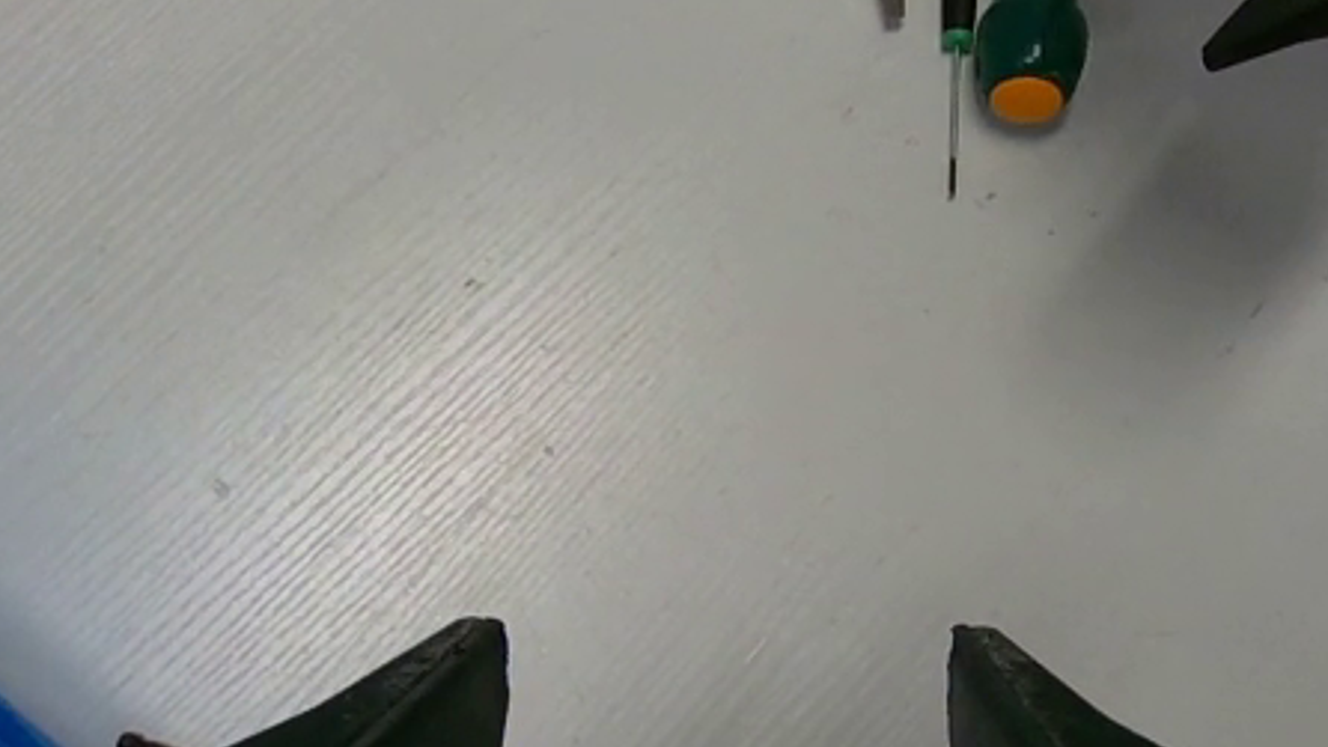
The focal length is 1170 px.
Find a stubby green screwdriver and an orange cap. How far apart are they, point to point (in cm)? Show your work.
Stubby green screwdriver: pixel (1034, 34), depth ~ 35.0 cm
Orange cap: pixel (1019, 99), depth ~ 35.6 cm
Offset in the image plane ~ 1.8 cm
Depth offset = 35.6 - 35.0 = 0.6 cm
Total distance = sqrt(offset in the image plane**2 + depth offset**2) = sqrt(1.8**2 + 0.6**2) = 1.9 cm
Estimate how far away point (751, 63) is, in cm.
36.2
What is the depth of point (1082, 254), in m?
0.376
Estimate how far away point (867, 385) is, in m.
0.357
